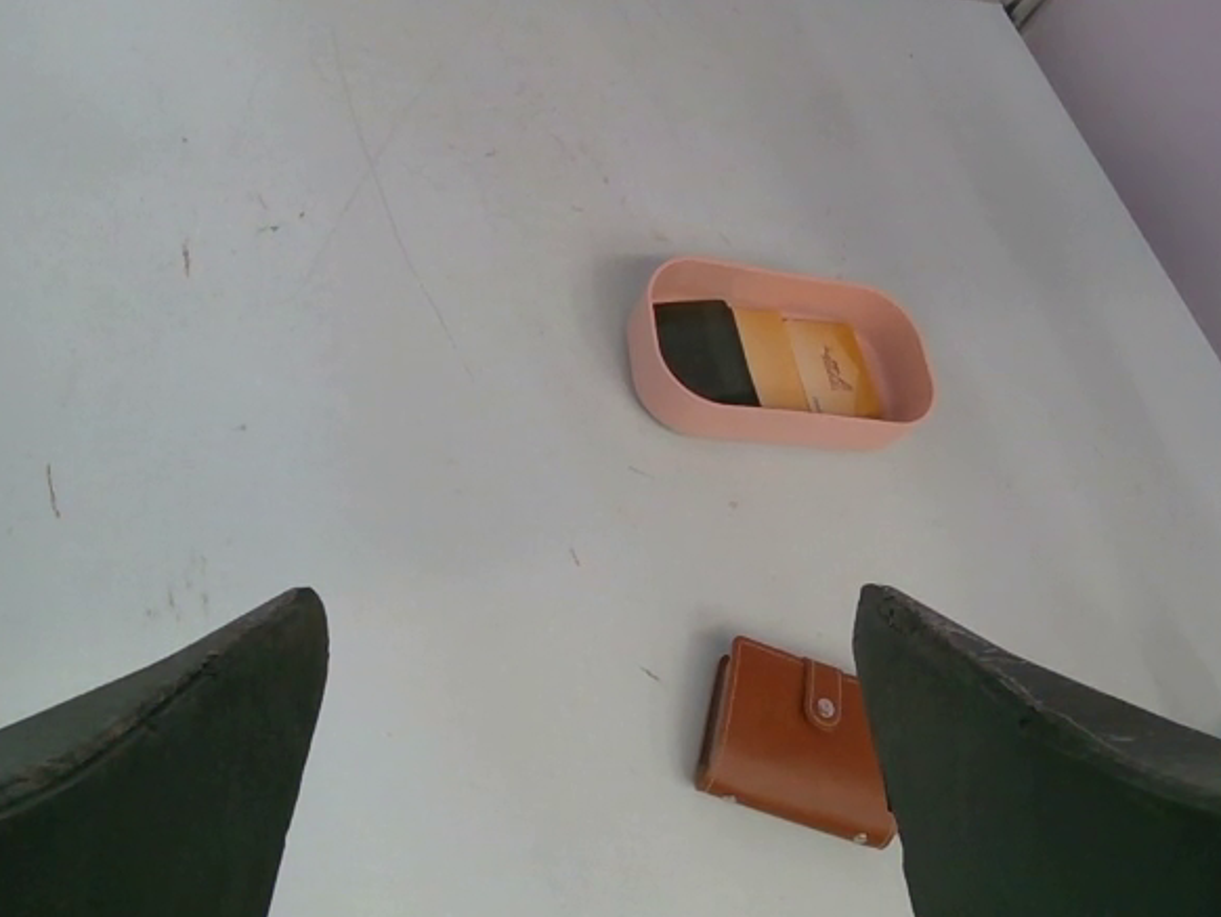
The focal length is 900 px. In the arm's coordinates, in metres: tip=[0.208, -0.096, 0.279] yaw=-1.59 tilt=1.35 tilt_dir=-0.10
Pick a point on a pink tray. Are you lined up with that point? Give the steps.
Pink tray: pixel (689, 280)
Where the gripper would land, going straight down: (376, 806)
Gap right in the picture ~ 0.151 m
Gap up in the picture ~ 0.304 m
Picture right, in the arm's axes = (cos(yaw), sin(yaw)) = (cos(-1.59), sin(-1.59)) = (-0.019, -1.000)
Picture up, in the arm's axes = (-sin(yaw), cos(yaw)) = (1.000, -0.019)
Move = gap right * picture right + gap up * picture up = 0.151 * (-0.019, -1.000) + 0.304 * (1.000, -0.019) = (0.301, -0.157) m
Target = tip + move = (0.208, -0.096) + (0.301, -0.157) = (0.509, -0.253) m
Distance to move = sqrt(0.301**2 + (-0.157)**2) = 0.339 m
Lined up (within 0.02 m)? 0.339 >= 0.02, so no
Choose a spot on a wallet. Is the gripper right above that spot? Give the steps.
Wallet: pixel (787, 758)
Where the gripper would land, going straight down: (376, 806)
Gap right in the picture ~ 0.190 m
Gap up in the picture ~ 0.026 m
Picture right, in the arm's axes = (cos(yaw), sin(yaw)) = (cos(-1.59), sin(-1.59)) = (-0.019, -1.000)
Picture up, in the arm's axes = (-sin(yaw), cos(yaw)) = (1.000, -0.019)
Move = gap right * picture right + gap up * picture up = 0.190 * (-0.019, -1.000) + 0.026 * (1.000, -0.019) = (0.022, -0.190) m
Target = tip + move = (0.208, -0.096) + (0.022, -0.190) = (0.230, -0.286) m
Distance to move = sqrt(0.022**2 + (-0.190)**2) = 0.191 m
Lined up (within 0.02 m)? 0.191 >= 0.02, so no
